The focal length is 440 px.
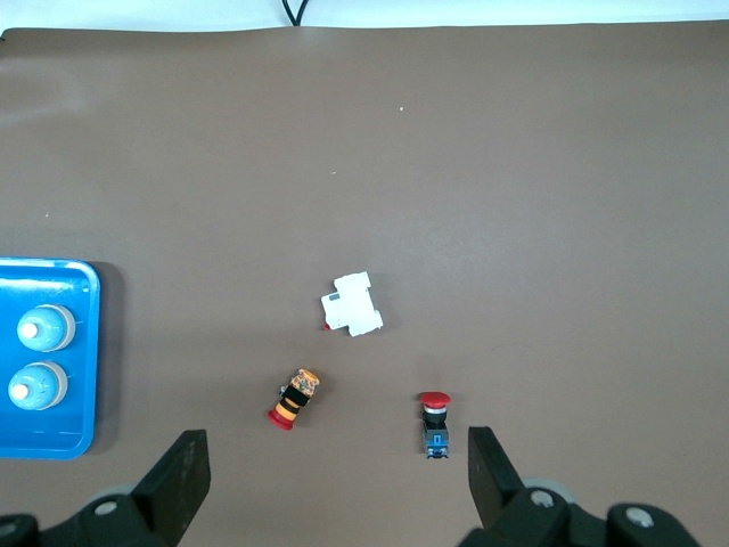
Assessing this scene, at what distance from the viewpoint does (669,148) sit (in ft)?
1.940

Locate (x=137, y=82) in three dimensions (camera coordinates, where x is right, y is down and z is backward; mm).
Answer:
(-320, -268, -608)

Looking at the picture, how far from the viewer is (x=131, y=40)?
0.610m

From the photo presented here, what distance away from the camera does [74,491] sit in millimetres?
601

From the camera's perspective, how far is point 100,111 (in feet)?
1.998

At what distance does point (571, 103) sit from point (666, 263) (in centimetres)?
25.3

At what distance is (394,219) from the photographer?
0.599 meters

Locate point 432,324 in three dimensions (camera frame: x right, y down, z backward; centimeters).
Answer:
(8.8, 6.6, -59.5)

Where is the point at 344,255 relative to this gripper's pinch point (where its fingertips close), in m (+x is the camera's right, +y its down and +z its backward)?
(-0.020, -0.086, -0.435)

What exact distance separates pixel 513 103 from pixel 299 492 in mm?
605

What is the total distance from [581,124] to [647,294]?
246mm

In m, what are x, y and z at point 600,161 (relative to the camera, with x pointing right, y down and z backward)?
(0.317, -0.155, -0.593)

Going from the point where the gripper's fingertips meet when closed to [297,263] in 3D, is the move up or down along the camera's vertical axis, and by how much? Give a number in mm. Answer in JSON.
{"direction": "up", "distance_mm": 75}

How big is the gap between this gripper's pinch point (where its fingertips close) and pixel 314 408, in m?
0.453

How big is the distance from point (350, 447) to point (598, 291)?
0.396 metres

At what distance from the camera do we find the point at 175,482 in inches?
4.86

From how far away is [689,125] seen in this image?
23.27 inches

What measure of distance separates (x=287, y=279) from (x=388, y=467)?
28.9cm

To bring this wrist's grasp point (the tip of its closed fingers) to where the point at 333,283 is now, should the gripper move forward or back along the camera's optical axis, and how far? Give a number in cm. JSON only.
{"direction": "forward", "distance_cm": 43.5}

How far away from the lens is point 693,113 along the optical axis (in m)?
0.591

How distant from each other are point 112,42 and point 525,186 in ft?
1.991

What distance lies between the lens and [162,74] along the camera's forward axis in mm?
608
